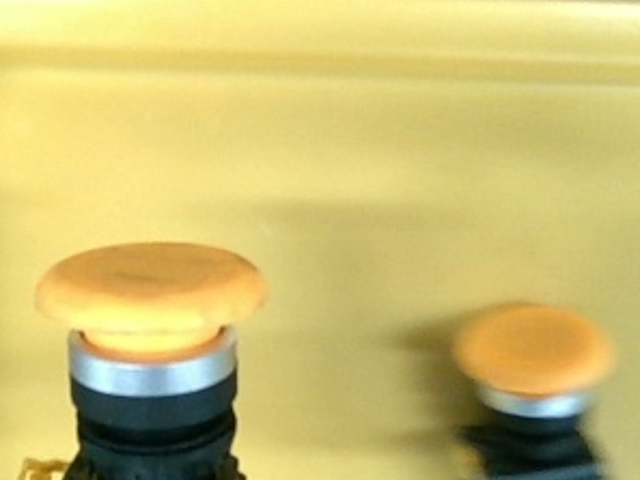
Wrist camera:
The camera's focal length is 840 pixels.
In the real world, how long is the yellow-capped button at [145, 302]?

About 3.8 cm

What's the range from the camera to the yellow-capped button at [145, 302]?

About 13.7 cm

